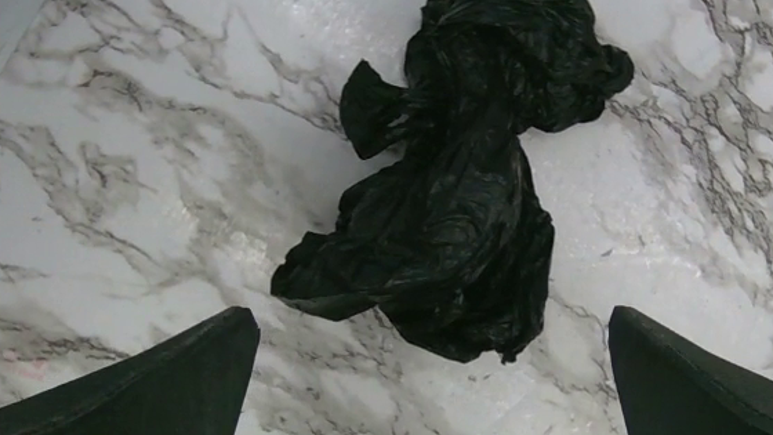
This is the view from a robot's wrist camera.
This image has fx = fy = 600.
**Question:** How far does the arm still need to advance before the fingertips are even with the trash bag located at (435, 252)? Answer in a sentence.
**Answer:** The axial distance from the jaws to the trash bag located at (435, 252) is 5.2 centimeters.

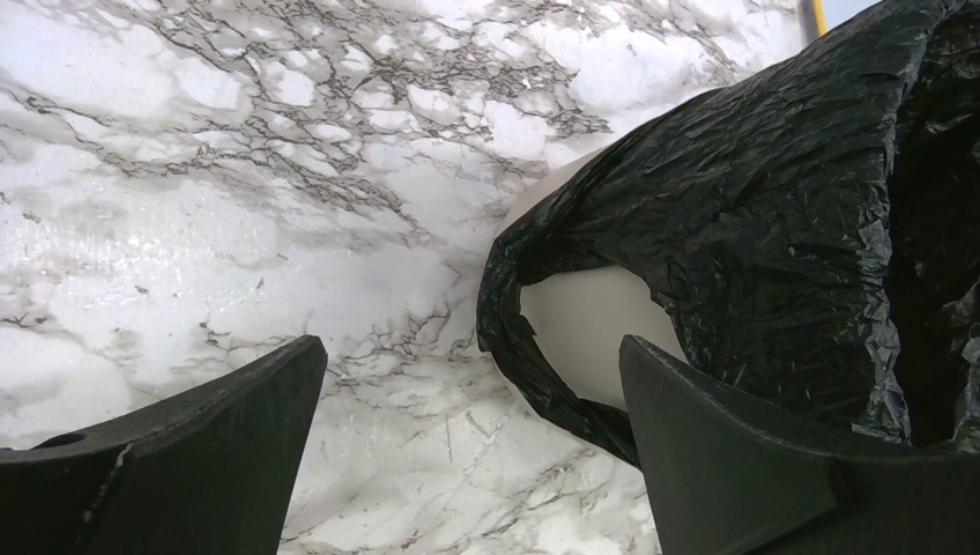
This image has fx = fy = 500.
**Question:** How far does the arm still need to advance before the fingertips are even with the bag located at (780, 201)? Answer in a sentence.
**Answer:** The axial distance from the jaws to the bag located at (780, 201) is 3.4 centimeters.

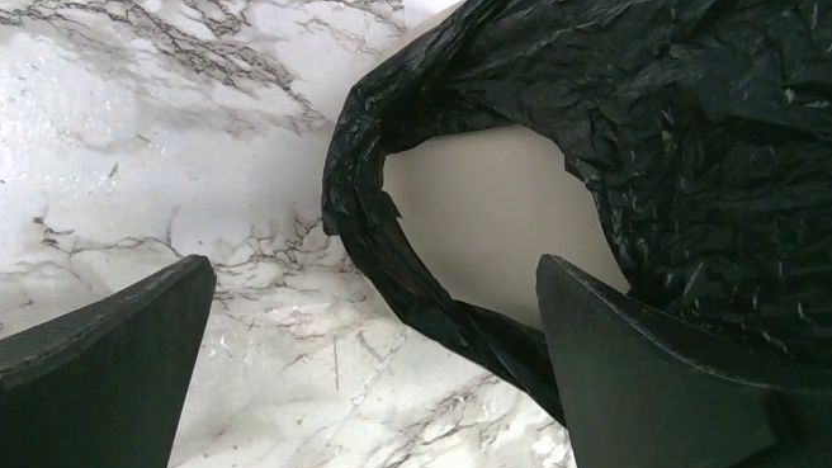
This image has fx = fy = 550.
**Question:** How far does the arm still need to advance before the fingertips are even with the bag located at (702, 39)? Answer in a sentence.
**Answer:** The axial distance from the jaws to the bag located at (702, 39) is 2.1 centimeters.

